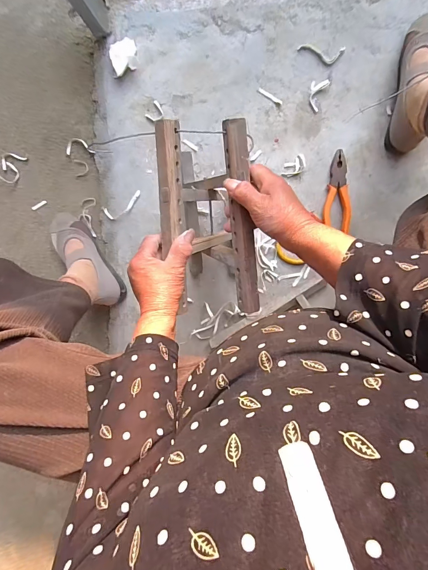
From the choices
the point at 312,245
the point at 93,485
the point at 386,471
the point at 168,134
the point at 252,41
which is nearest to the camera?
the point at 386,471

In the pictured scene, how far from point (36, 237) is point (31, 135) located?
226 millimetres

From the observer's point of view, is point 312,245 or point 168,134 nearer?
point 312,245

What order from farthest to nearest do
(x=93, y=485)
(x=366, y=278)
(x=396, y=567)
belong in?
(x=366, y=278), (x=93, y=485), (x=396, y=567)

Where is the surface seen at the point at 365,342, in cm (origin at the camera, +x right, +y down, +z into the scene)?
(13.4, 5.1, 28.9)

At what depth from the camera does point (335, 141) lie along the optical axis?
0.663m

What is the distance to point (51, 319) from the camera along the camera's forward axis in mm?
469

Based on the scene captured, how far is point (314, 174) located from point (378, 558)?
65.6 cm

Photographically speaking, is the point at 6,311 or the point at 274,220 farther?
the point at 6,311

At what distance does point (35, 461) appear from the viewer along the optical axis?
33.5 cm

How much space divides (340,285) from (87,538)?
11.68 inches

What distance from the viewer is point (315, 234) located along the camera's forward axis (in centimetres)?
35.1

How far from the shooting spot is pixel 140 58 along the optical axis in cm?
65.2

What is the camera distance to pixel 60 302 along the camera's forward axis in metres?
0.507

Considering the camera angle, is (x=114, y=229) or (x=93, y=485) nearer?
(x=93, y=485)

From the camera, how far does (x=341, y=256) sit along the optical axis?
330 millimetres

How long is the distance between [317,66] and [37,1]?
592 millimetres

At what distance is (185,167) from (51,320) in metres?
0.380

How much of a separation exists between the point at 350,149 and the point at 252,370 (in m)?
0.566

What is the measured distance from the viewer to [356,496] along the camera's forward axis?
0.155 metres

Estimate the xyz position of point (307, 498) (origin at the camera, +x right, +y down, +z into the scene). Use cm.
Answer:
(4.6, 10.4, 16.0)

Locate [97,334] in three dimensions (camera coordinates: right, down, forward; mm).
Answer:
(-279, 118, 779)

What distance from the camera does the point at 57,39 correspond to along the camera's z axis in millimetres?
688
